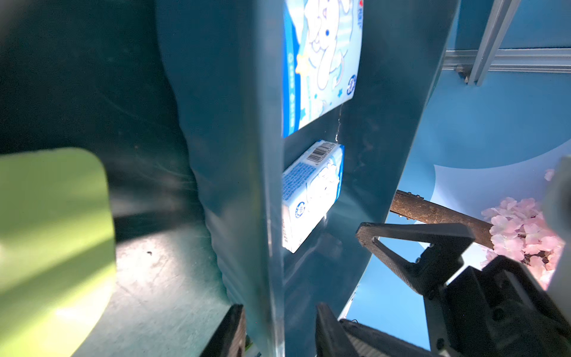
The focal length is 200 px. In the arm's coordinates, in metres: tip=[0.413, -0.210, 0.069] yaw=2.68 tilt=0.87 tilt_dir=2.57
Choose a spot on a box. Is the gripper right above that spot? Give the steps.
Box: at (312, 177)
Going straight down, the gripper lands at: (212, 242)
Gap right in the picture ≈ 0.062 m
Gap up in the picture ≈ 0.028 m
Picture right, in the arm's axes = (cos(yaw), sin(yaw)) = (cos(2.68), sin(2.68)) = (-0.895, 0.445)
Picture up, in the arm's axes = (-sin(yaw), cos(yaw)) = (-0.445, -0.895)
Move = gap right × picture right + gap up × picture up = 0.062 × (-0.895, 0.445) + 0.028 × (-0.445, -0.895) = (-0.068, 0.003) m
New position = tip + move = (0.413, -0.210) + (-0.068, 0.003) = (0.345, -0.207) m
Length of the move = √((-0.068)² + 0.003²) = 0.068 m
Lined up (within 0.02 m)? 0.068 ≥ 0.02, so no
